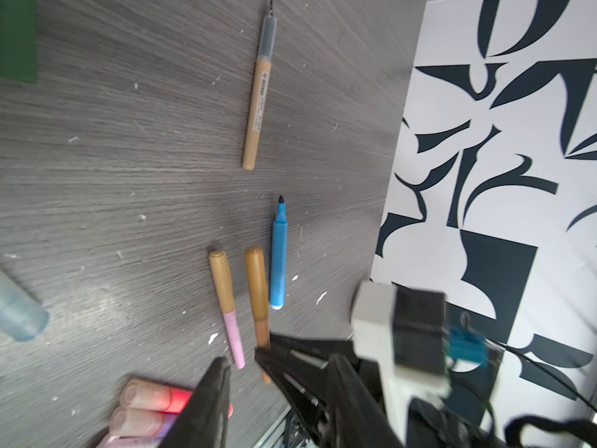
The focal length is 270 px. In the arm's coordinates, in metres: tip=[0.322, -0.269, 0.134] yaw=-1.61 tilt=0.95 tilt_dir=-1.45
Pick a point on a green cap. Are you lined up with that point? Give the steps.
Green cap: at (14, 30)
Where the gripper would land, going straight down: (107, 268)
Offset right in the image ≈ -0.020 m
Offset up in the image ≈ 0.106 m
Image right, in the arm's axes = (cos(yaw), sin(yaw)) = (cos(-1.61), sin(-1.61)) = (-0.039, -0.999)
Image up, in the arm's axes = (-sin(yaw), cos(yaw)) = (0.999, -0.039)
Move = offset right * image right + offset up * image up = -0.020 * (-0.039, -0.999) + 0.106 * (0.999, -0.039) = (0.107, 0.016) m
New position = tip + move = (0.322, -0.269) + (0.107, 0.016) = (0.429, -0.253) m
Distance to move = sqrt(0.107^2 + 0.016^2) = 0.108 m
Lined up (within 0.02 m)? 0.108 >= 0.02, so no
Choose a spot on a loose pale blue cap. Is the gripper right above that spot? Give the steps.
Loose pale blue cap: at (1, 301)
Where the gripper would land, going straight down: (107, 268)
Offset right in the image ≈ -0.046 m
Offset up in the image ≈ 0.010 m (as if seen from straight overhead; perspective puts the point's pixel below the landing spot)
Image right, in the arm's axes = (cos(yaw), sin(yaw)) = (cos(-1.61), sin(-1.61)) = (-0.039, -0.999)
Image up, in the arm's axes = (-sin(yaw), cos(yaw)) = (0.999, -0.039)
Move = offset right * image right + offset up * image up = -0.046 * (-0.039, -0.999) + 0.010 * (0.999, -0.039) = (0.012, 0.046) m
New position = tip + move = (0.322, -0.269) + (0.012, 0.046) = (0.334, -0.223) m
Distance to move = sqrt(0.012^2 + 0.046^2) = 0.048 m
Lined up (within 0.02 m)? 0.048 >= 0.02, so no
